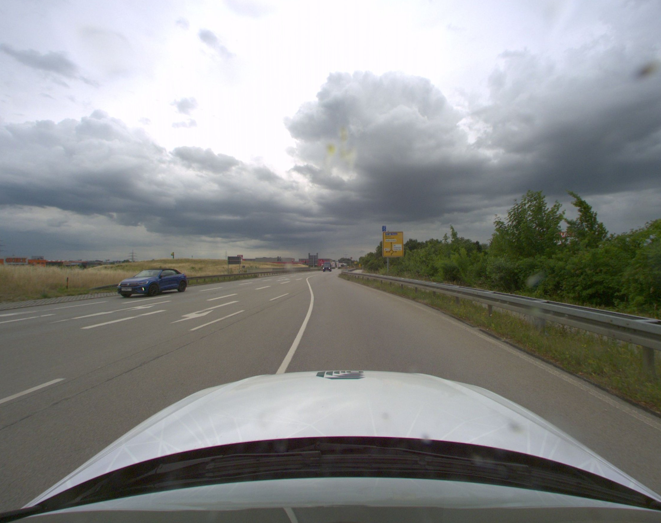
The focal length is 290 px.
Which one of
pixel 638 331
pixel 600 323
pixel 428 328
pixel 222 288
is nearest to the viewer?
pixel 638 331

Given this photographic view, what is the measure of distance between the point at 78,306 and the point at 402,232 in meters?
27.5

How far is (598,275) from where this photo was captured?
888 cm

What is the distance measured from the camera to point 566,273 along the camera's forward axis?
32.7ft

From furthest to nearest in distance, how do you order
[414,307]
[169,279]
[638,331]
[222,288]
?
1. [222,288]
2. [169,279]
3. [414,307]
4. [638,331]

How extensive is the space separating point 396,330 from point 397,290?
8.68m

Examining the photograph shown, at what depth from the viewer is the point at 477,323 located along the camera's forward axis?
697cm

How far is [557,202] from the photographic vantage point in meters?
13.6

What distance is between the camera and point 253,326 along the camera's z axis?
289 inches

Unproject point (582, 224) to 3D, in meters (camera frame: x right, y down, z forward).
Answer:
(9.79, -1.43, 11.02)

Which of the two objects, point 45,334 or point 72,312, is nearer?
point 45,334

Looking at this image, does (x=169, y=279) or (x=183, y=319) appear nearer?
(x=183, y=319)

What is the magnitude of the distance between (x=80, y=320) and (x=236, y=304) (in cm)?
469

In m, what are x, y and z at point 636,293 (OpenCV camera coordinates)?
(8.39, 0.87, 7.72)

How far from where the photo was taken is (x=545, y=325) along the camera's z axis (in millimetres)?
5550

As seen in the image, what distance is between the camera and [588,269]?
9.14 meters

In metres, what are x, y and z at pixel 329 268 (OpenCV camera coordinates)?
(-0.18, 1.94, 74.59)

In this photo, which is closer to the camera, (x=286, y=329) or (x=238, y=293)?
(x=286, y=329)

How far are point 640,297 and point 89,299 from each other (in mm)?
22485

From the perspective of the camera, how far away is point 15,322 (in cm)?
893

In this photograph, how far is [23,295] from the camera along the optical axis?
16217 mm

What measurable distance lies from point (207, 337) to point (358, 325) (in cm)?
354

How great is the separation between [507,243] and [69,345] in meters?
16.2
